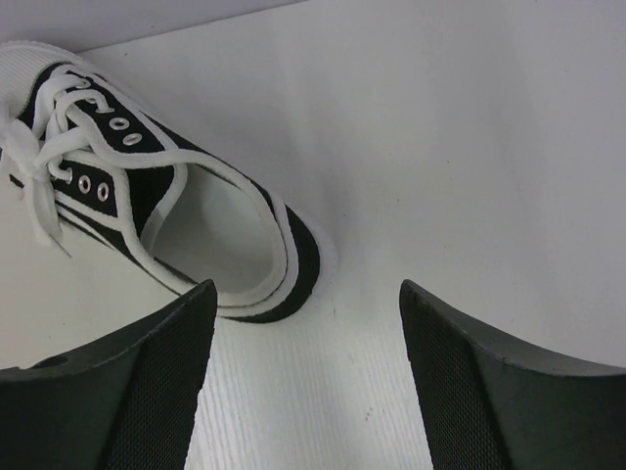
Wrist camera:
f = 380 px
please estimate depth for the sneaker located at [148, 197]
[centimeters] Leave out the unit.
17.9
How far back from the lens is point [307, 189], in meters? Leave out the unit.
0.250
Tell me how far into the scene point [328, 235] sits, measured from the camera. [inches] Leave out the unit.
9.7
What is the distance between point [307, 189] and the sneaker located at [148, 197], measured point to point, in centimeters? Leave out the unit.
10.3
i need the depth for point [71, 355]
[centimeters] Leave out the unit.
8.0
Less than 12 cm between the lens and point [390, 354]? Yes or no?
no
